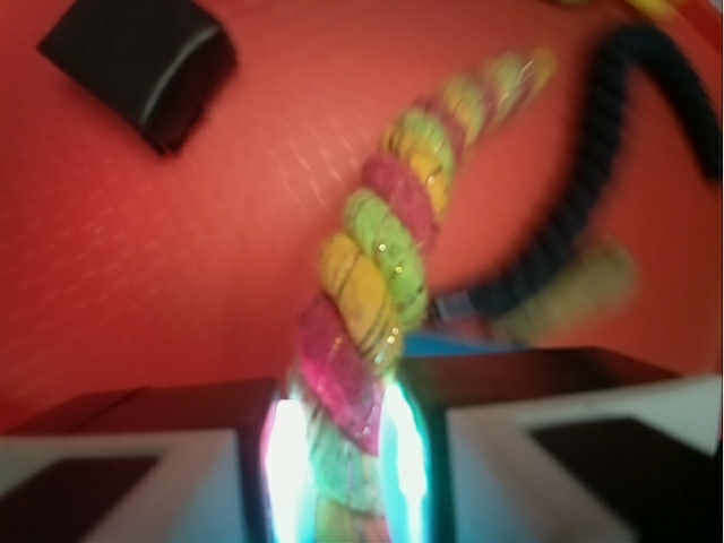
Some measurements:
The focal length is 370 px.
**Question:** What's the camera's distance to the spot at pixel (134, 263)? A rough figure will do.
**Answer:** Roughly 13 cm from the viewpoint.

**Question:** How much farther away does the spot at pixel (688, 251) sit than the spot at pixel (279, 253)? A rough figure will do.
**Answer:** The gap is 2 cm.

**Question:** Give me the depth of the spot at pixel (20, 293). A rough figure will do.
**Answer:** Roughly 12 cm.

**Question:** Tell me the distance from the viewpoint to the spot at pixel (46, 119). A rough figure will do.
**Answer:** The depth is 12 cm.

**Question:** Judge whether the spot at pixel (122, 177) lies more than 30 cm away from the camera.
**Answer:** no

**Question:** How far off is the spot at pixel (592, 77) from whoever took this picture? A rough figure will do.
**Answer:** Roughly 13 cm from the viewpoint.

